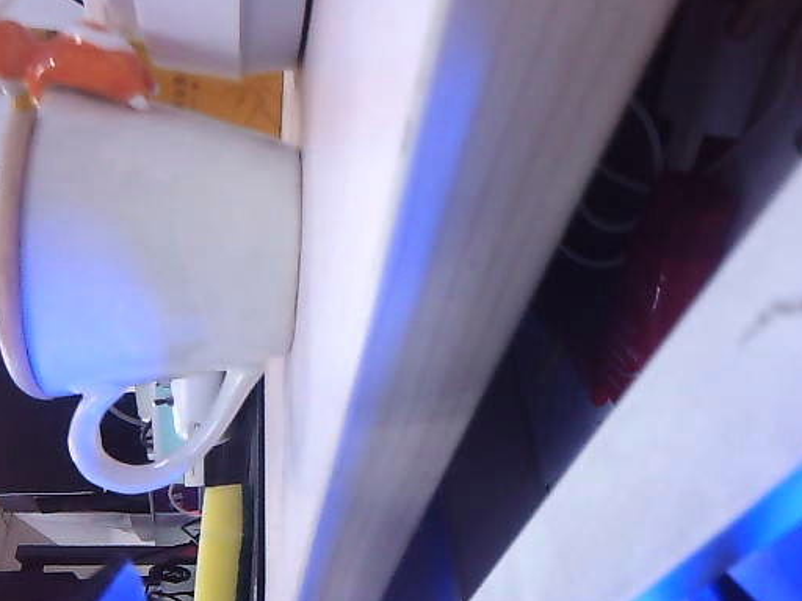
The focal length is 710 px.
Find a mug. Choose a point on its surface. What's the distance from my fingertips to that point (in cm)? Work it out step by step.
Where the fingertips would meet: pixel (412, 558), depth ≈ 9.6 cm
Mug: pixel (144, 243), depth ≈ 20.7 cm
Forward = object depth - fingertip depth = 20.7 - 9.6 = 11.1 cm
Right of the fingertips ≈ -8.8 cm
Down from the fingertips ≈ -4.8 cm
Straight-line distance = √(forward² + right² + down²) = √(11.1² + (-8.8)² + (-4.8)²) = 15.0 cm
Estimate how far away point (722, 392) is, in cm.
7.0
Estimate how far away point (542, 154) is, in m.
0.082
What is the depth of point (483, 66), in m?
0.072
